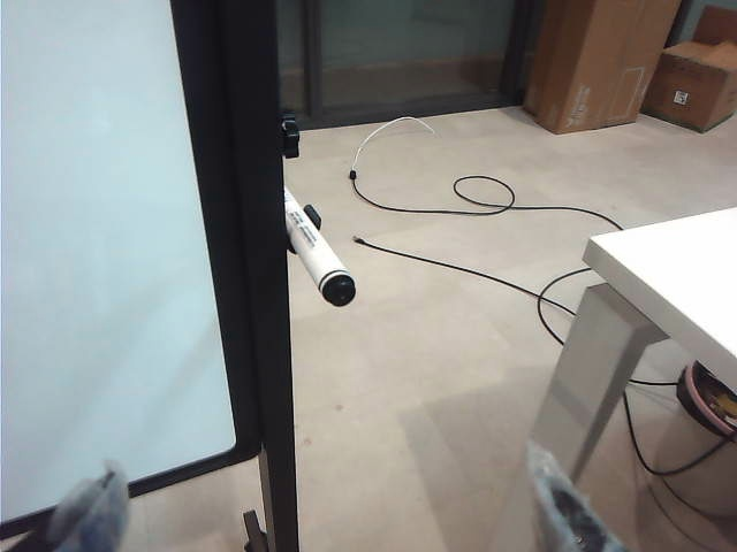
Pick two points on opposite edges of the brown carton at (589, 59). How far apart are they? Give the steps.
Actual size ≈ 52.8 cm
Endpoints: (538, 48), (650, 74)
Size in pixels = √((650 − 538)² + (74 − 48)²) = 115 px
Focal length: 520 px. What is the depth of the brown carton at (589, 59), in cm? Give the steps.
Depth = focal length × actual size ÷ size in pixels = 520 × 52.8 ÷ 115 = 238.7 cm
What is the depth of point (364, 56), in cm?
228.6
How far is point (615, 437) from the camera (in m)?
1.192
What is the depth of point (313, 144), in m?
2.299
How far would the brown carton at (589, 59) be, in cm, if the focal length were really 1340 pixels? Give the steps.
Depth = focal length × actual size ÷ size in pixels = 1340 × 52.8 ÷ 115 = 615.2 cm
